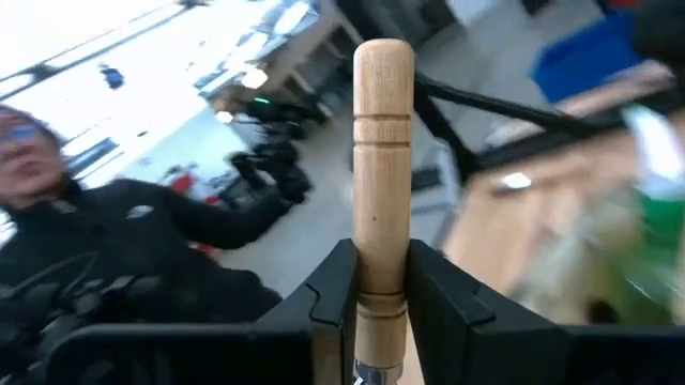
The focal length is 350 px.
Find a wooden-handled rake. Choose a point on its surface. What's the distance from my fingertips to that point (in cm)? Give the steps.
Where the fingertips would meet: at (378, 253), depth ≈ 10.9 cm
Wooden-handled rake: at (381, 160), depth ≈ 9.4 cm
Forward = object depth - fingertip depth = 9.4 - 10.9 = -1.5 cm
Right of the fingertips ≈ 0.0 cm
Down from the fingertips ≈ -2.8 cm
Straight-line distance = √(forward² + right² + down²) = √((-1.5)² + 0.0² + (-2.8)²) = 3.2 cm
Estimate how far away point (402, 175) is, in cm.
9.7
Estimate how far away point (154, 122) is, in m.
4.042
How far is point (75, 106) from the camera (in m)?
3.686
